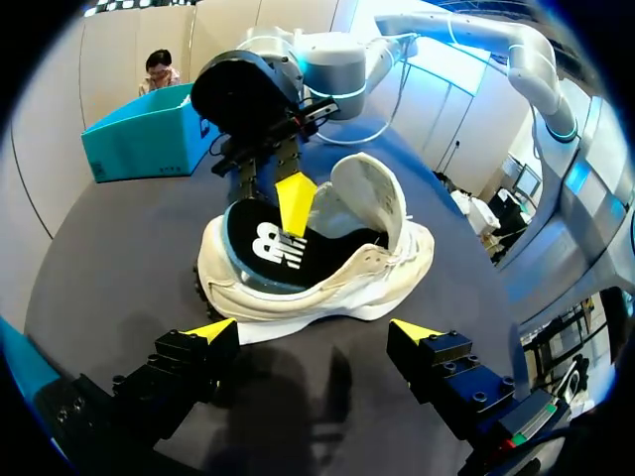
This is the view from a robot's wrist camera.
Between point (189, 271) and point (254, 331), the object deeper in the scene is point (189, 271).
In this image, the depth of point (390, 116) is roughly 69.8 inches.
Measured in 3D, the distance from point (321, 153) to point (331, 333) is 16.2 inches.
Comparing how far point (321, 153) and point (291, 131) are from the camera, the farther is point (321, 153).
